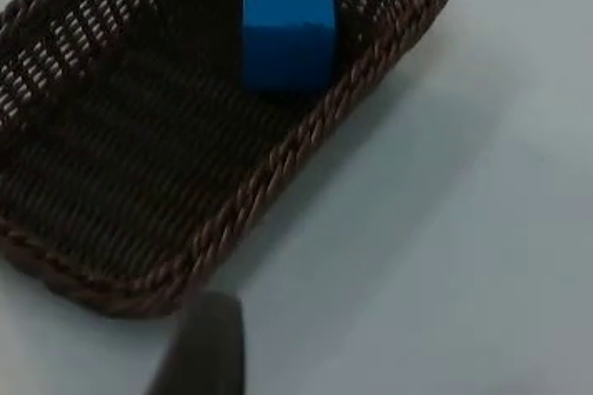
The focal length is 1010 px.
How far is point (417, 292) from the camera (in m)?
0.50
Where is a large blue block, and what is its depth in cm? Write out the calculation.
Position in the image: (289, 24)
Edges: (242, 30), (337, 30)
Size in the image = 337 − 242 = 95 px
True size ≈ 5.0 cm
Depth = focal length × true size / size in the image = 1010 × 5.0 / 95 = 53.2 cm
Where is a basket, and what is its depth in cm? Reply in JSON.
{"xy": [348, 89], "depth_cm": 50.2}
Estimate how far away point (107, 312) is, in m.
0.42
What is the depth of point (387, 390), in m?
0.46
